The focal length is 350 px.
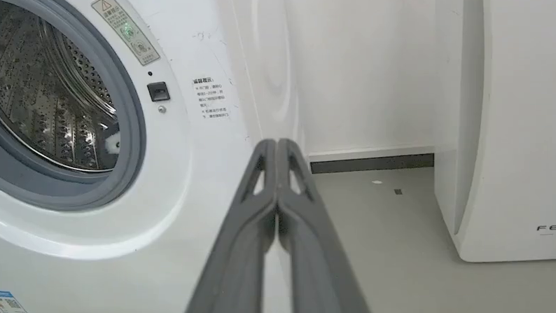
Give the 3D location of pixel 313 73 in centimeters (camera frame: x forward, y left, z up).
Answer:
(87.5, -9.1, 21.4)

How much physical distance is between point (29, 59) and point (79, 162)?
0.689ft

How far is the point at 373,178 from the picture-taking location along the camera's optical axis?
97.8 cm

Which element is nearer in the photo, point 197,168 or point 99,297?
point 197,168

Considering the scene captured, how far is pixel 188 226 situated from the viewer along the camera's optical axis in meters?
0.473

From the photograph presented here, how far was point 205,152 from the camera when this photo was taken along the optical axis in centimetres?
40.3

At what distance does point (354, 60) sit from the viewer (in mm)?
839

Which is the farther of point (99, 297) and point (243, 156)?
point (99, 297)

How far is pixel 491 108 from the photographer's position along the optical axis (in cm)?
48.7

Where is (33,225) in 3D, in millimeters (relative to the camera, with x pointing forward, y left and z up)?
(560, 404, -114)

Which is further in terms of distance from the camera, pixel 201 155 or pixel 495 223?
pixel 495 223

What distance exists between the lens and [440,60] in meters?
0.613

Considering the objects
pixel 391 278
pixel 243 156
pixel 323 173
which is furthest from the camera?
pixel 323 173

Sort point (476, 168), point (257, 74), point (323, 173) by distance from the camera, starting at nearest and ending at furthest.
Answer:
1. point (257, 74)
2. point (476, 168)
3. point (323, 173)

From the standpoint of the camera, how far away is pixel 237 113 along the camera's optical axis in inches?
14.57

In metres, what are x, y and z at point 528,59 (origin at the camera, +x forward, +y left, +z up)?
(0.443, -0.329, 0.127)

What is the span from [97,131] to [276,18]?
1.398ft

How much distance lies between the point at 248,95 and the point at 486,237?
517 millimetres

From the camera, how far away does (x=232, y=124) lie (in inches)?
14.89

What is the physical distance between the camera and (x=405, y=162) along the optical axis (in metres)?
0.963

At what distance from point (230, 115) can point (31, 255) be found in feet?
1.504

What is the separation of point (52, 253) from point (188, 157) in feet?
1.070

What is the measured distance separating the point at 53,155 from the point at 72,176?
0.231 ft
